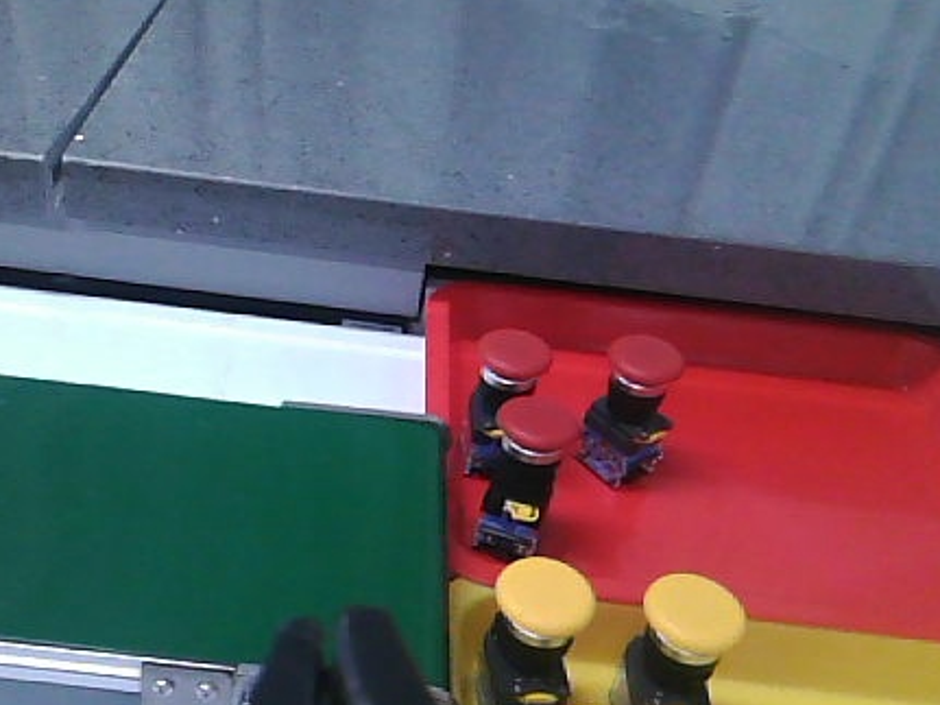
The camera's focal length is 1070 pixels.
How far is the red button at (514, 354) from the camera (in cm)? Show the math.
True size ≈ 3.5 cm
Edge pixels: (480, 354), (550, 354)
Size in the image = 550 - 480 = 70 px
Distance from the camera = focal length * true size / size in the image = 1070 * 3.5 / 70 = 53.5 cm
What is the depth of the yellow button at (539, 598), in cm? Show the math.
True size ≈ 3.7 cm
Edge pixels: (496, 598), (594, 598)
Size in the image = 594 - 496 = 98 px
Distance from the camera = focal length * true size / size in the image = 1070 * 3.7 / 98 = 40.4 cm
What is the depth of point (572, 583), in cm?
41.5
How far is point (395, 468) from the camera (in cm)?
47.1
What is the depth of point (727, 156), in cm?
69.9
